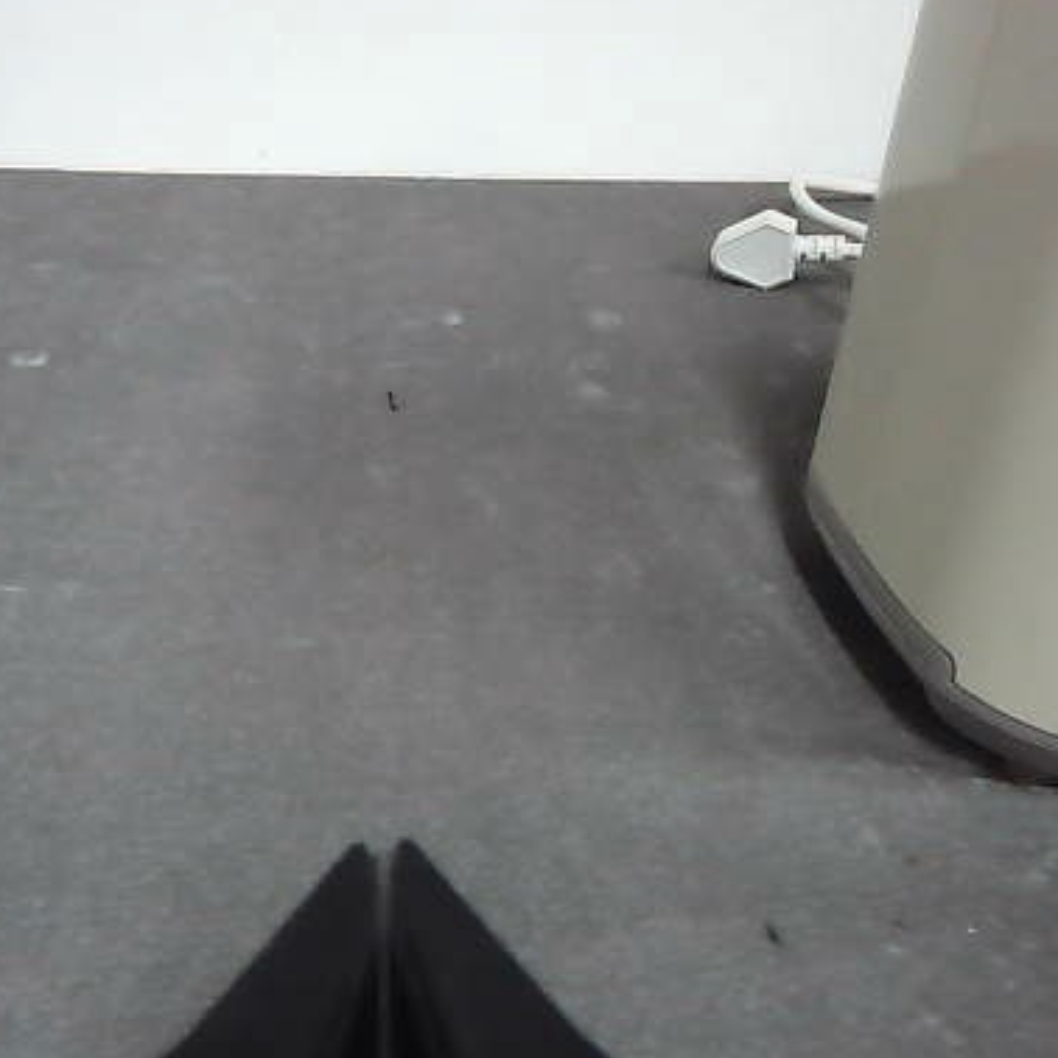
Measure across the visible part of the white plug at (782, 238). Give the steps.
Real size ≈ 3.0 cm
Edges: (772, 211), (795, 274)
Size in pixels = √((795 − 772)² + (274 − 211)²) = 67 px
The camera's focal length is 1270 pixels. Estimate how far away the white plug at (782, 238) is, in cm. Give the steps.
Depth = focal length × real size / size in pixels = 1270 × 3.0 / 67 = 56.9 cm
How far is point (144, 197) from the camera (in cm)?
67.4
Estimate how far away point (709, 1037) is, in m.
0.25
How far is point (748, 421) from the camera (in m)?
0.47
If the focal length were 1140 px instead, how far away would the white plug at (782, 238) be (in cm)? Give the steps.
Depth = focal length × real size / size in pixels = 1140 × 3.0 / 67 = 51.0 cm
